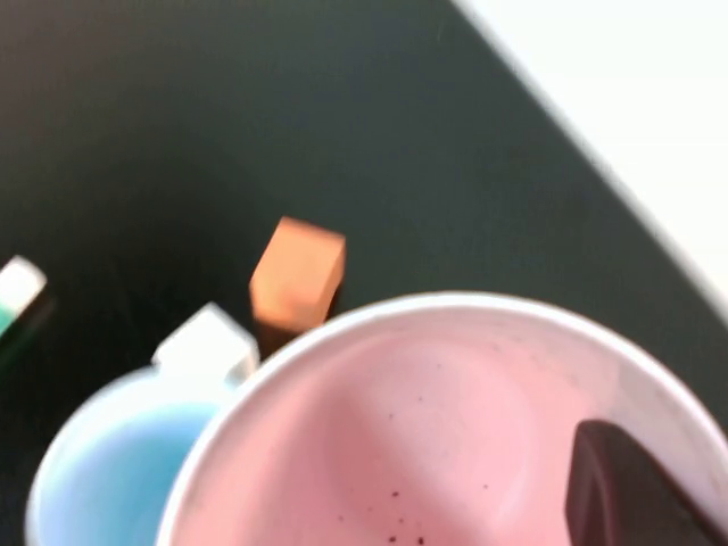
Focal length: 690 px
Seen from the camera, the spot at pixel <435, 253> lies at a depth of sixteen inches.
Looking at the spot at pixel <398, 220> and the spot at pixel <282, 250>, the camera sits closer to the spot at pixel <282, 250>.
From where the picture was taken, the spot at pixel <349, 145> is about seventeen inches away.
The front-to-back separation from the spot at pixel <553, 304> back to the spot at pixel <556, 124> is three inches.
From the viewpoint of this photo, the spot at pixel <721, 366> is fifteen inches away.
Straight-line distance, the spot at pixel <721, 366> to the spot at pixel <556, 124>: seven inches.
